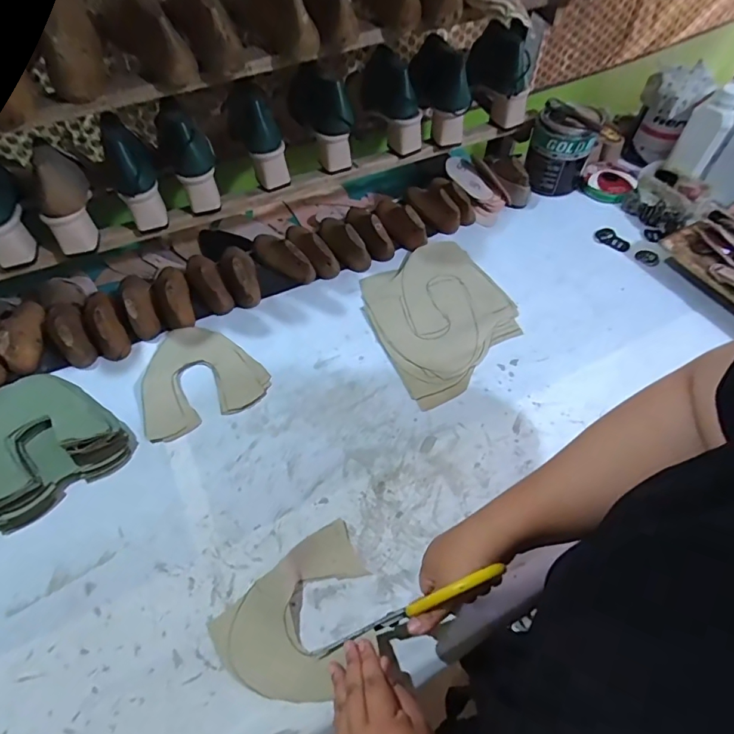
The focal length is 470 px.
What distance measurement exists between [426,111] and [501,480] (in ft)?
1.979

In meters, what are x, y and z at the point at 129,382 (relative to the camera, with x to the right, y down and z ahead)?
(-0.348, 0.022, 0.684)

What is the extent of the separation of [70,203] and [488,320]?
61.7 cm

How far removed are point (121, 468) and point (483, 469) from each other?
471 mm

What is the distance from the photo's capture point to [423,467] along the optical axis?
608 mm

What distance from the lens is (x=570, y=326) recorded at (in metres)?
0.729

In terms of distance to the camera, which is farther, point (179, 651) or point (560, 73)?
point (560, 73)

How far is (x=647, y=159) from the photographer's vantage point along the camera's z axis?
922 mm

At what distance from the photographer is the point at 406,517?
573 millimetres

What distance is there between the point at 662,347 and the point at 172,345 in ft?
2.410

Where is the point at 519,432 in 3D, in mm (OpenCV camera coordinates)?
(205, 89, 628)

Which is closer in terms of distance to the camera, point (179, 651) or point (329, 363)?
point (179, 651)

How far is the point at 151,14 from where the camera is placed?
0.510 metres

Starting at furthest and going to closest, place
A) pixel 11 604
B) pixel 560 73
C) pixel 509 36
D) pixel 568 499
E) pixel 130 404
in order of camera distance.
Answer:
1. pixel 560 73
2. pixel 509 36
3. pixel 130 404
4. pixel 11 604
5. pixel 568 499

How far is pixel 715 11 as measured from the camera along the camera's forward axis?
50.07 inches

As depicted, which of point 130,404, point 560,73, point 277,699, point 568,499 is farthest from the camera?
point 560,73

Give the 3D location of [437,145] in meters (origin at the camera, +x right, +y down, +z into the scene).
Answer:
(0.123, -0.388, 0.821)

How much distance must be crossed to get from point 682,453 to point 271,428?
1.543 feet

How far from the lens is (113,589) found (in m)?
0.532

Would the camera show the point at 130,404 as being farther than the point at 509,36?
No

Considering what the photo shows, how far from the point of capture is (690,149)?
846 millimetres

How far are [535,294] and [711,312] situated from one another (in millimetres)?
265

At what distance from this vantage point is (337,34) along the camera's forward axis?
608 mm
